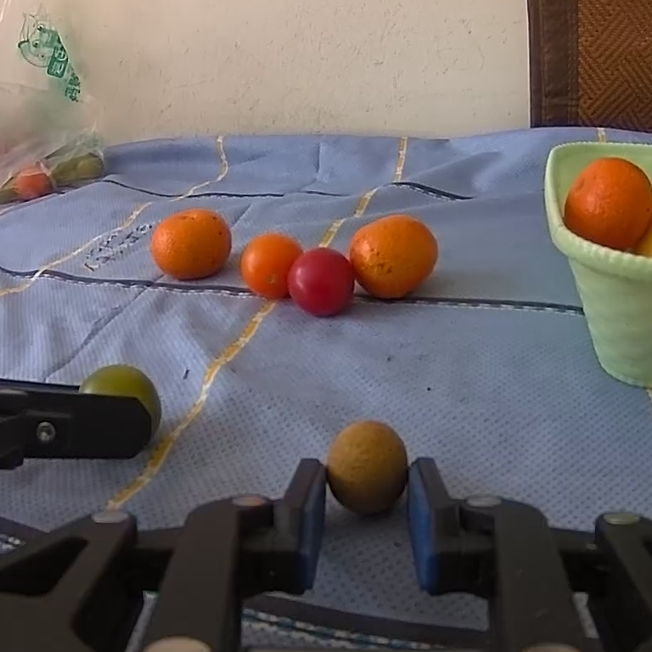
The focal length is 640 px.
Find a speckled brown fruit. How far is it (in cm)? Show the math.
Pixel: (368, 476)
Opposite edges: (366, 420), (366, 516)
Size in the image = 516 - 420 = 96 px
Physical size: about 2.3 cm
Depth = focal length * physical size / size in the image = 640 * 2.3 / 96 = 15.3 cm
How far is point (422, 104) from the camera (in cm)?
48.6
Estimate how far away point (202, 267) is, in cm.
30.4
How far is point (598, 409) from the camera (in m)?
0.195
